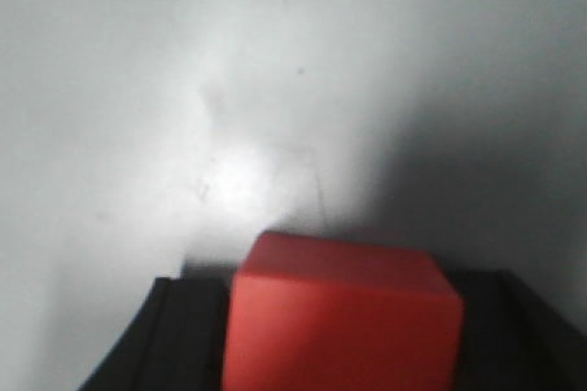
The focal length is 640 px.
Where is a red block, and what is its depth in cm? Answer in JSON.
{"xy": [341, 347], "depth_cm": 9.6}
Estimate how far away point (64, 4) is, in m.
0.141
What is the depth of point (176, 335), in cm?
9.6
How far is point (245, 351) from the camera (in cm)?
9.6
